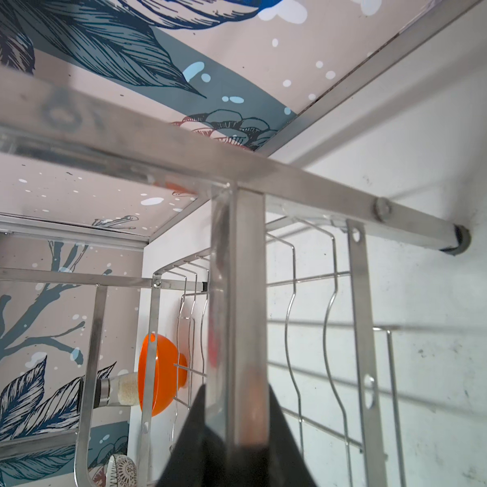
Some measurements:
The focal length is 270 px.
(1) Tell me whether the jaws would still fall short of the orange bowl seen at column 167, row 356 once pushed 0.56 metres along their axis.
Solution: No.
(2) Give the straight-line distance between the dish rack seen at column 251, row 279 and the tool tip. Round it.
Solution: 5 centimetres from the fingertips.
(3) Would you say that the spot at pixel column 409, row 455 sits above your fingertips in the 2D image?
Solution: No.
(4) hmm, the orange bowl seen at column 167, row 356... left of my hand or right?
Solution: I'm going with left.
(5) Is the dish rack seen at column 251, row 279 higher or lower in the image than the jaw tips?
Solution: The dish rack seen at column 251, row 279 is higher in the image.
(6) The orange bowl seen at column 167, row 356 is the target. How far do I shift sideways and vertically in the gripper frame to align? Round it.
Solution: It's 10 centimetres to the left and 25 centimetres down.
